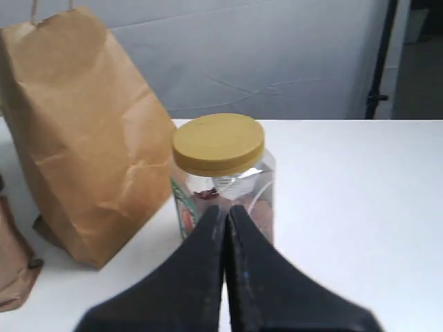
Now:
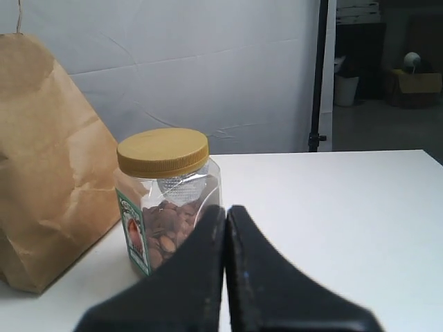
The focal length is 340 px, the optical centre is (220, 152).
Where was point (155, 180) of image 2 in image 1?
[210, 178]
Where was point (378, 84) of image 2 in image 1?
out of view
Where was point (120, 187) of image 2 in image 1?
[174, 176]
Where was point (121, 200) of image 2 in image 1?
[175, 189]
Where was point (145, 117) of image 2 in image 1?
[193, 71]
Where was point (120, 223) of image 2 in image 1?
[172, 195]
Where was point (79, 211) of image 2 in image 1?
[135, 189]
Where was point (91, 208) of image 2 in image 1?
[145, 184]
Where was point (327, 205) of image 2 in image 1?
[387, 188]
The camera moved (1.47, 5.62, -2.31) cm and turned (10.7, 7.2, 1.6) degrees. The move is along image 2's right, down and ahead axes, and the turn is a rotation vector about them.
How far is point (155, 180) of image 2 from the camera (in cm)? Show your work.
Same point in image 1: (210, 178)
Lens distortion: small
With the camera's turn undone = (210, 178) rotated by (-10.7, -7.2, -1.6) degrees = (167, 245)
Disparity in y = 245 - 180 = 65 px
Pixels from centre = 245 - 152 = 93 px
Depth = (focal length * move down - pixels from centre * move ahead) / disparity = (340 * 5.62 - 93 * (-2.31)) / 65 = (1910.8 - (-214.83)) / 65 = 2125.63 / 65 = 32.7 cm
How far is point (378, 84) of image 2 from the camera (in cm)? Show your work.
Same point in image 1: out of view, so can't triangulate
Estimated depth ~ 310.6 cm
